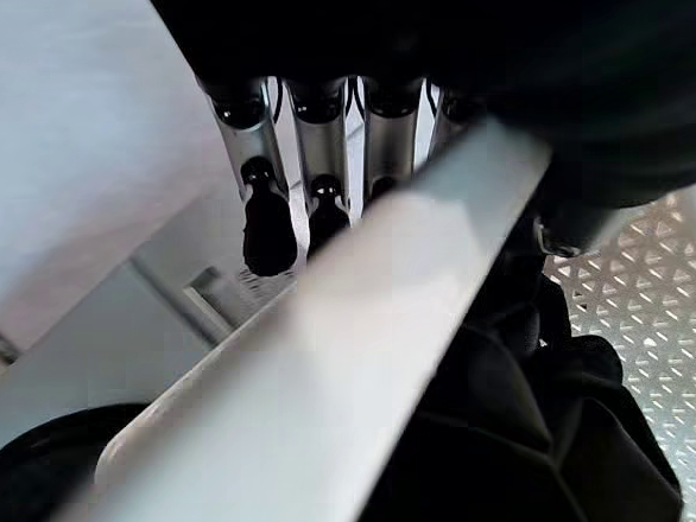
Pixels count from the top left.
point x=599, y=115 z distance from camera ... 0.062 metres
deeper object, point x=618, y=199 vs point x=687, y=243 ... point x=687, y=243
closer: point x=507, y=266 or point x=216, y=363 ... point x=216, y=363
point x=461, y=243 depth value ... 0.065 metres
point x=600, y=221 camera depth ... 0.088 metres
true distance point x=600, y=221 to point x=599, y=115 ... 0.036 metres
